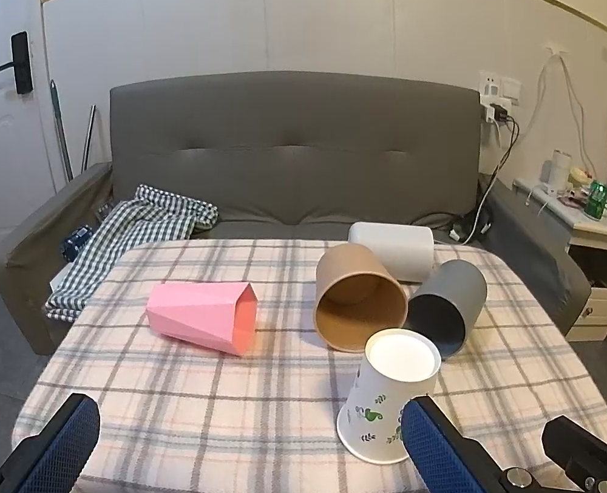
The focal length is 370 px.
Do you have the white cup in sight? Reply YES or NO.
YES
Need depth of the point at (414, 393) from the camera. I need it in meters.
The point at (414, 393) sits about 0.214 m away.
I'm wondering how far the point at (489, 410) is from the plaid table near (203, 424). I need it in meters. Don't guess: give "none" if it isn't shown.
Approximately 0.249 m.
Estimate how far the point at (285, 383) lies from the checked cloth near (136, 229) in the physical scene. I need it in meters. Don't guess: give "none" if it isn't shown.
Roughly 0.736 m.
